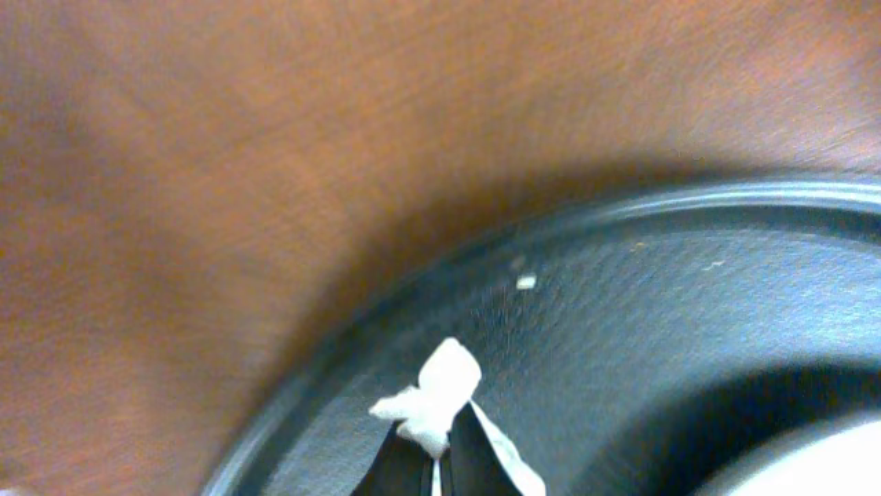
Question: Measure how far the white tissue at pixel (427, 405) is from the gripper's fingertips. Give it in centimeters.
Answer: 1.5 cm

